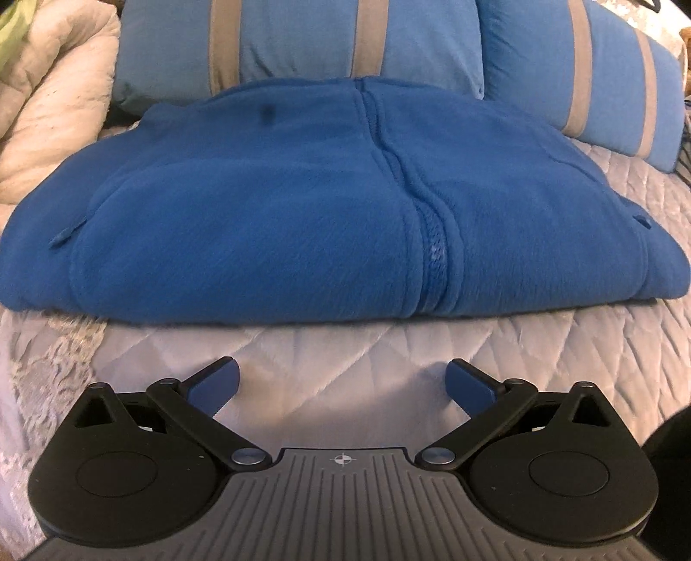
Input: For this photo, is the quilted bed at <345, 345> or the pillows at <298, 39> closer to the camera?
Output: quilted bed
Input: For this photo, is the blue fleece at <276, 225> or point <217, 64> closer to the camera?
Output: blue fleece at <276, 225>
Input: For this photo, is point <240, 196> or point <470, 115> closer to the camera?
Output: point <240, 196>
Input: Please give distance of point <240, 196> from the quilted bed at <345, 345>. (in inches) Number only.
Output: 3.3
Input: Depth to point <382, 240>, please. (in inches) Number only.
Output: 5.1
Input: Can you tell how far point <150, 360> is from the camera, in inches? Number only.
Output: 5.2
